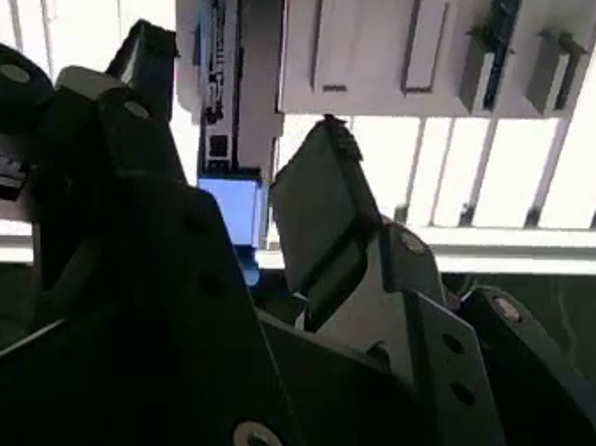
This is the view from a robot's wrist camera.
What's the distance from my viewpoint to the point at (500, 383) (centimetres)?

11.4

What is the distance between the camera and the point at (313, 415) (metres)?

0.082

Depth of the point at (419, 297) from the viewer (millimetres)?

104

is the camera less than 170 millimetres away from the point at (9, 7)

no

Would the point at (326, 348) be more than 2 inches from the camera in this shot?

yes

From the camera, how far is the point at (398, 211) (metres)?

0.438

